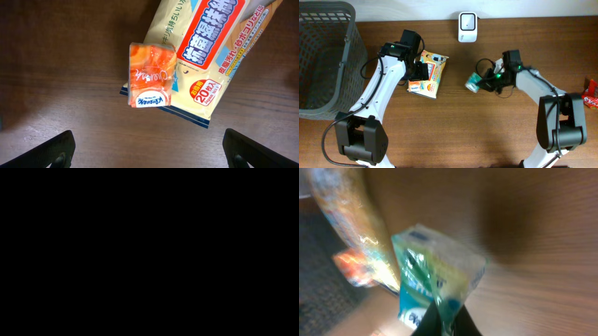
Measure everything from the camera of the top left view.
Please find the distance between the small orange packet at (x=152, y=74) and the gripper's fingertips. (in mm) 88 mm
